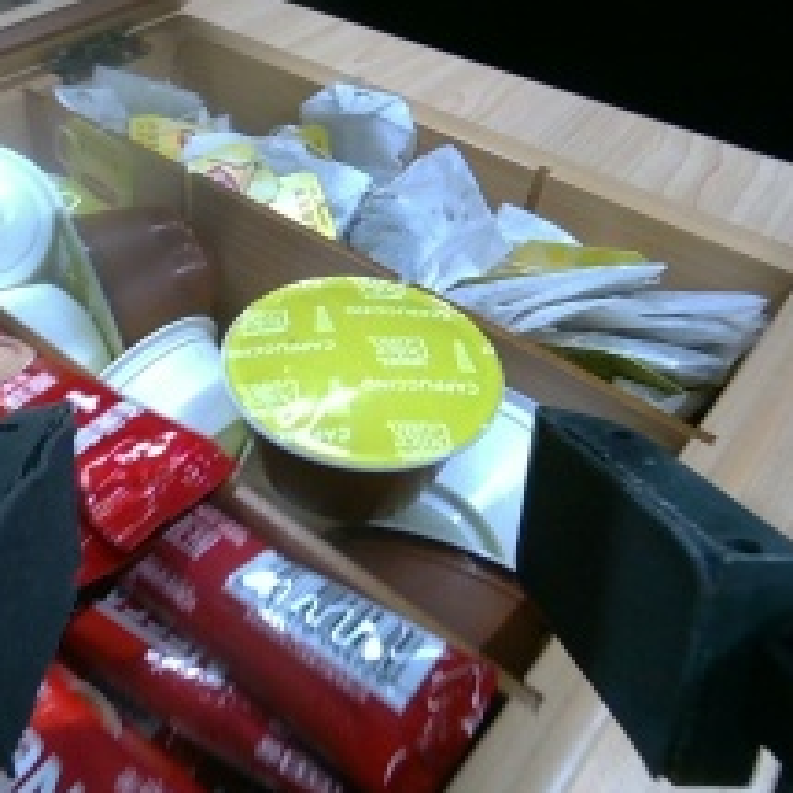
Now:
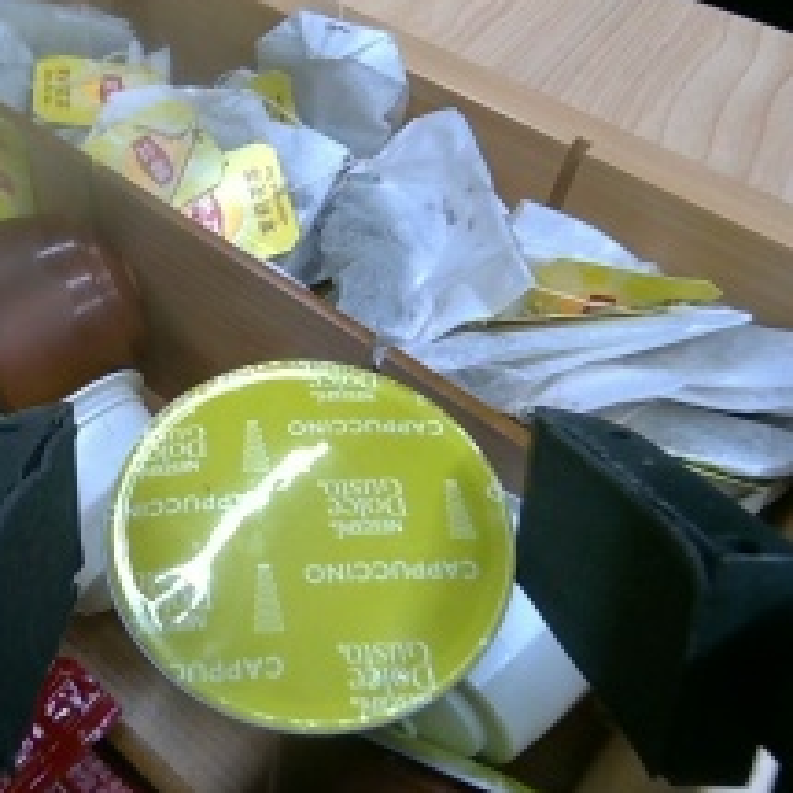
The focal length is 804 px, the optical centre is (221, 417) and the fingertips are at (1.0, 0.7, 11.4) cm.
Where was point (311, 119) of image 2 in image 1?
[343, 158]
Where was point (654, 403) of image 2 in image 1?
[602, 328]
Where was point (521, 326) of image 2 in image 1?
[505, 277]
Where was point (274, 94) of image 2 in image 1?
[314, 139]
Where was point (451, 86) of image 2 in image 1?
[447, 132]
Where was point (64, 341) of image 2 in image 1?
[167, 288]
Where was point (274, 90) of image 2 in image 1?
[314, 137]
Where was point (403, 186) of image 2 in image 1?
[414, 199]
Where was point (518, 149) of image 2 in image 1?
[498, 174]
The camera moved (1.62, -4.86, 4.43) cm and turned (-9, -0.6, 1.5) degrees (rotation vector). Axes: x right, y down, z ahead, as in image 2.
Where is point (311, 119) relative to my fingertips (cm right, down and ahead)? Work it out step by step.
In image 1: (343, 158)
Lens distortion: small
With the camera's turn undone = (343, 158) rotated by (9, 0.6, -1.5) degrees = (351, 6)
Disparity in y = 6 - 119 = -113 px
Pixels from centre = 6 - 417 = -411 px
Depth = (focal length × move down - pixels from centre × move ahead) / disparity = (804 × (-4.86) - (-411) × 4.43) / (-113) = (-3907.44 - (-1820.73)) / (-113) = -2086.71 / (-113) = 18.5 cm
Right of the camera = (x - centre x) × depth / focal length = (311 - 221) × 18.5 / 804 = 2.1 cm
Down from the camera = (y - centre y) × depth / focal length = (119 - 417) × 18.5 / 804 = -6.9 cm
Offset = (right, down, depth) - fingertips = (2.1, -6.9, 18.5) - (1.0, 0.7, 11.4) = (1.1, -7.6, 7.1) cm
Between the fingers? no
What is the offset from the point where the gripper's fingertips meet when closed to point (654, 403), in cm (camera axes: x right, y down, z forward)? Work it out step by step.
In image 1: (602, 328)
Lens distortion: small
With the camera's turn undone = (602, 328) rotated by (9, 0.6, -1.5) degrees = (620, 185)
Disparity in y = 185 - 403 = -218 px
Pixels from centre = 185 - 417 = -232 px
Depth = (focal length × move down - pixels from centre × move ahead) / disparity = (804 × (-4.86) - (-232) × 4.43) / (-218) = (-3907.44 - (-1027.76)) / (-218) = -2879.68 / (-218) = 13.2 cm
Right of the camera = (x - centre x) × depth / focal length = (654 - 221) × 13.2 / 804 = 7.1 cm
Down from the camera = (y - centre y) × depth / focal length = (403 - 417) × 13.2 / 804 = -0.2 cm
Offset = (right, down, depth) - fingertips = (7.1, -0.2, 13.2) - (1.0, 0.7, 11.4) = (6.1, -0.9, 1.8) cm
Between the fingers? no
